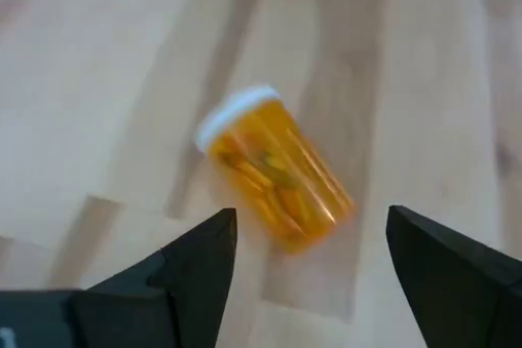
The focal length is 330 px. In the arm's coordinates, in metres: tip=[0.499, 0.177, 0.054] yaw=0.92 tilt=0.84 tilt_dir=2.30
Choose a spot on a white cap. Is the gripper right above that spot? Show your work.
White cap: pixel (217, 118)
Where the gripper would land: (279, 255)
Gap right in the image ~ -0.035 m
Gap up in the image ~ 0.058 m
Image right, in the arm's axes = (cos(yaw), sin(yaw)) = (cos(0.92), sin(0.92)) = (0.606, 0.796)
Image up, in the arm's axes = (-sin(yaw), cos(yaw)) = (-0.796, 0.606)
Move = gap right * image right + gap up * image up = -0.035 * (0.606, 0.796) + 0.058 * (-0.796, 0.606) = (-0.067, 0.007) m
Goal = tip + move = (0.499, 0.177) + (-0.067, 0.007) = (0.432, 0.184) m
Length of the move = sqrt((-0.067)**2 + 0.007**2) = 0.067 m
Lined up (within 0.02 m)? 0.067 >= 0.02, so no
